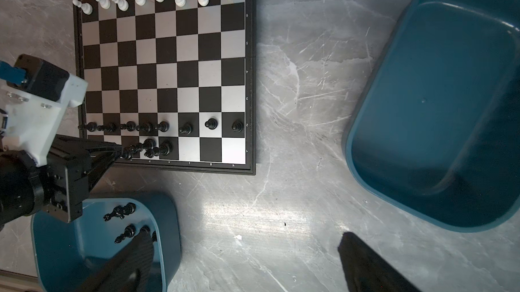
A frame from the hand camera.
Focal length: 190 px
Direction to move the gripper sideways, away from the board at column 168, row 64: right.
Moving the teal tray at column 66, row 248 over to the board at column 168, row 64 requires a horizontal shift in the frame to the right.
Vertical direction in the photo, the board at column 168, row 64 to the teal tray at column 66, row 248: down.
